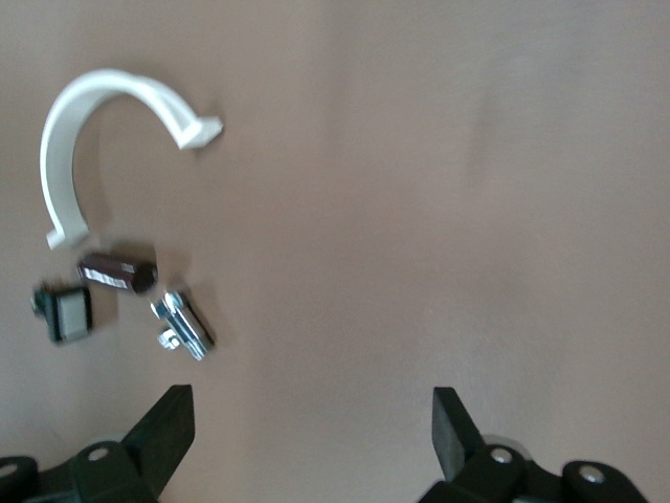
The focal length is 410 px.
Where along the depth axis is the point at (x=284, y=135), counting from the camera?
The depth is 288 mm.

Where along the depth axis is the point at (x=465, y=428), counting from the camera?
The depth is 119 mm.

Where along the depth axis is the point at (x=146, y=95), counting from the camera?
The depth is 297 mm.

